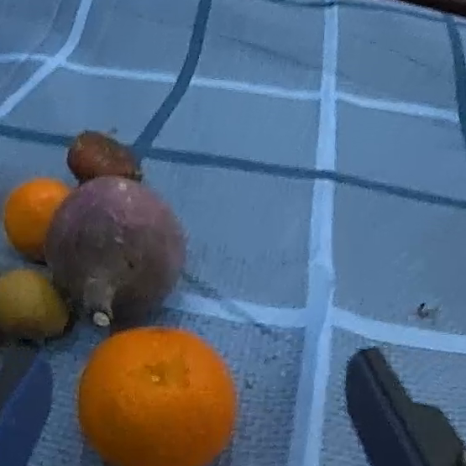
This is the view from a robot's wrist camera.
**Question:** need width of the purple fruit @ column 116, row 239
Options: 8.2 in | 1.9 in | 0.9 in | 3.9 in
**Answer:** 1.9 in

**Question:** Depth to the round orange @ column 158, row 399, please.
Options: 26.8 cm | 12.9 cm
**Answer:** 12.9 cm

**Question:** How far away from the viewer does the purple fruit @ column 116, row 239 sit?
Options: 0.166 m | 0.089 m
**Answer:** 0.166 m

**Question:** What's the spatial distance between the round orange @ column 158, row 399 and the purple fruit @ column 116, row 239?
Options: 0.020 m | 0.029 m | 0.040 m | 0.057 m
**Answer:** 0.057 m

